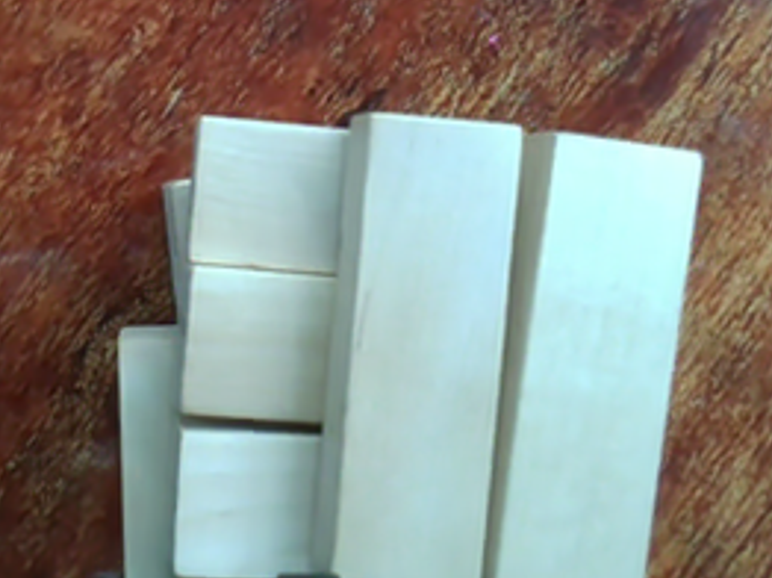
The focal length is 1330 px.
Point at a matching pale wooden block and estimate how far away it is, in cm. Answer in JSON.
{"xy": [608, 193], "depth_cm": 21.4}
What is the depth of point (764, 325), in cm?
32.5
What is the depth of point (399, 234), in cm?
21.3
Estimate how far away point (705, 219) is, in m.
0.323
